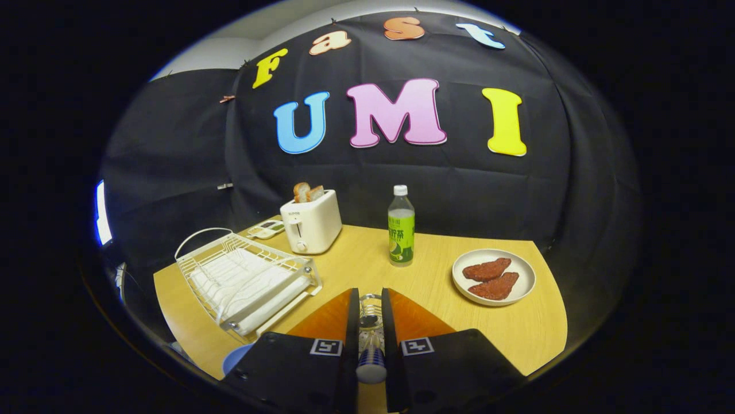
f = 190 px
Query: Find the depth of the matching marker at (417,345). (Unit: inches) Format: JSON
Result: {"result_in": 2.4}
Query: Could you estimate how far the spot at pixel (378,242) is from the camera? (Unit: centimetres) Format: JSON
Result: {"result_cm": 58.6}
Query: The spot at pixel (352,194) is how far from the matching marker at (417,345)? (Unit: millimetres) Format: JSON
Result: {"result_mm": 704}
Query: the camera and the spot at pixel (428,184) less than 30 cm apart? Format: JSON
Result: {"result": false}
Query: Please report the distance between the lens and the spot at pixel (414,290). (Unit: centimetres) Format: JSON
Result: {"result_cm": 35.7}
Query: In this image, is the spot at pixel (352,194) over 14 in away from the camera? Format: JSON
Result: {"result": true}
